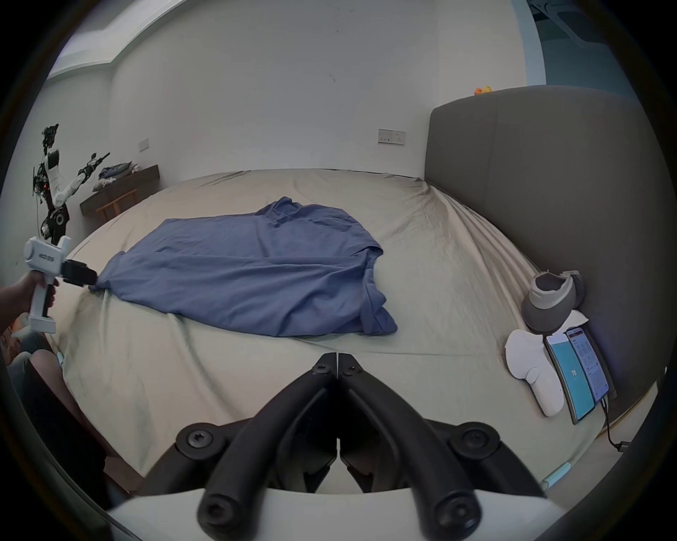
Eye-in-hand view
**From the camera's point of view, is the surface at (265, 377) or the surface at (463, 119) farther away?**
the surface at (463, 119)

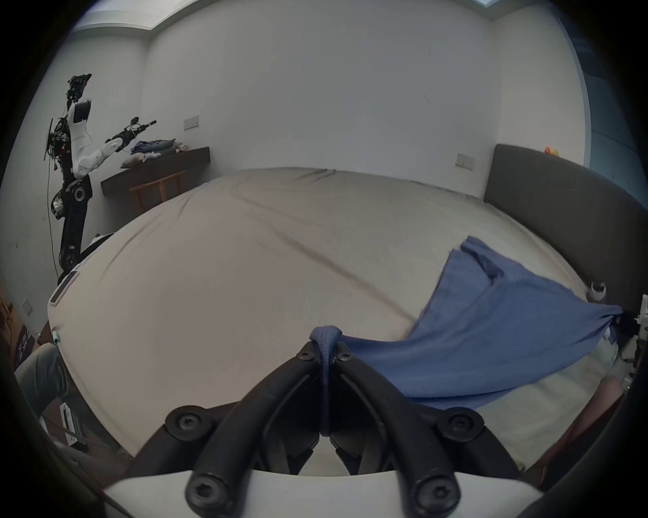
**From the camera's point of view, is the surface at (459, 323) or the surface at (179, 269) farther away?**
the surface at (179, 269)

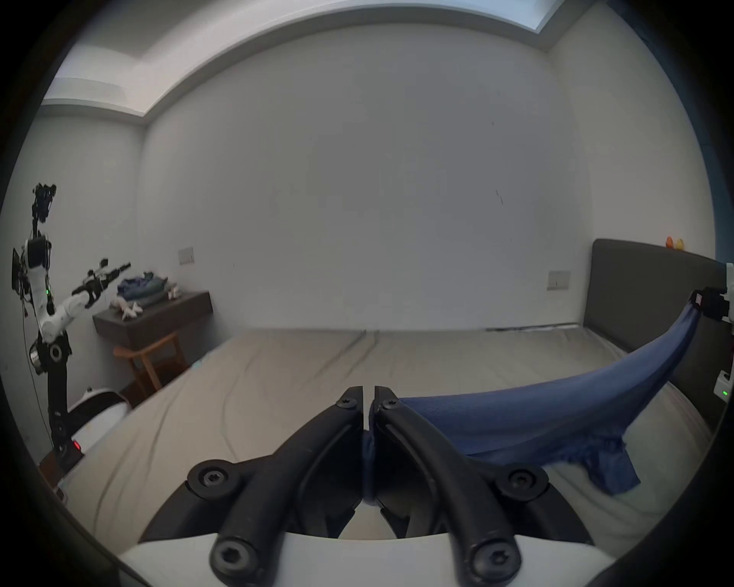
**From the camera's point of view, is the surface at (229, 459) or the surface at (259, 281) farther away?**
the surface at (259, 281)

